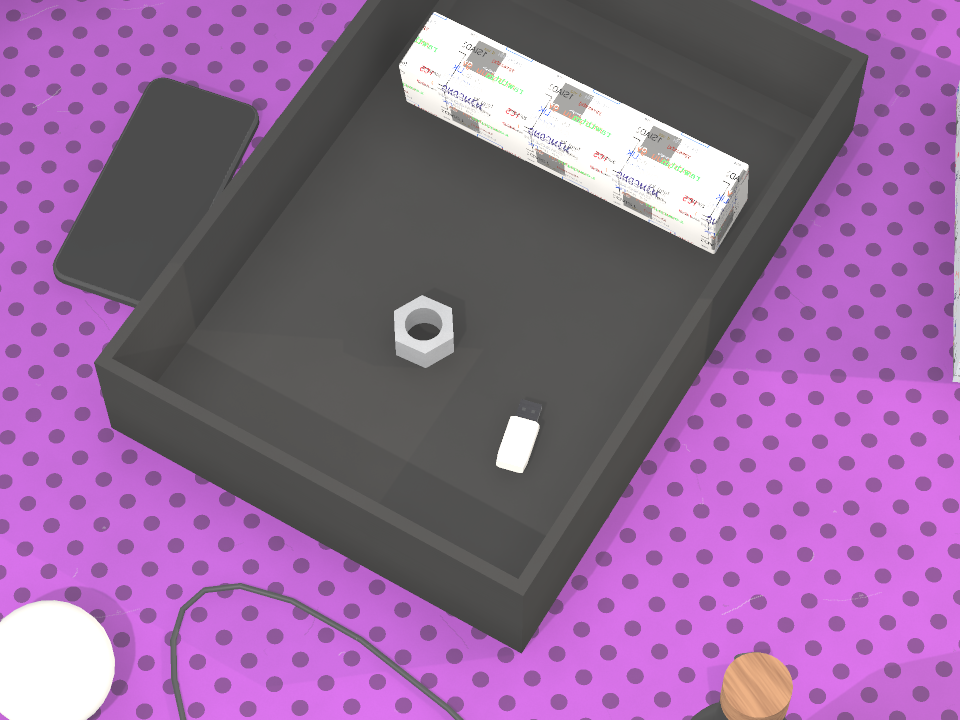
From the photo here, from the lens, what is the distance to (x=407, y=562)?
141.0 centimetres

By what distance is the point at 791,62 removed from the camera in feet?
5.081

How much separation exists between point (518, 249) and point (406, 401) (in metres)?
0.115

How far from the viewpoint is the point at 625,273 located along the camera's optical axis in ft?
5.029

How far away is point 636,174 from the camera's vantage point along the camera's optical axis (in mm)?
1512

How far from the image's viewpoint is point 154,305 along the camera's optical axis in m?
1.445

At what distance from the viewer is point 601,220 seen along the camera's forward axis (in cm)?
154.9

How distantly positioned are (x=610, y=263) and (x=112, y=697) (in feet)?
1.215

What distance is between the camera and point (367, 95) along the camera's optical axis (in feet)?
5.212

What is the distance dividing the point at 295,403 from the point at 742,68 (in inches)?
12.98

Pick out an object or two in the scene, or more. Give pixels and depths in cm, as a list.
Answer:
- box (575, 132): 152.4 cm
- nut (419, 315): 151.0 cm

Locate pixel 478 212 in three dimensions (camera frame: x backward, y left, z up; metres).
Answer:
(-1.552, 0.001, 0.084)

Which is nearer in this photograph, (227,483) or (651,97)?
(227,483)

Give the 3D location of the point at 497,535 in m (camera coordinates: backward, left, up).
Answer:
(-1.456, -0.009, -0.094)

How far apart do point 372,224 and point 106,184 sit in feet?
0.505

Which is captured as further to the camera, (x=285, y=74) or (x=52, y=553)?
(x=285, y=74)

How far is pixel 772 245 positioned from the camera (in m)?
1.524
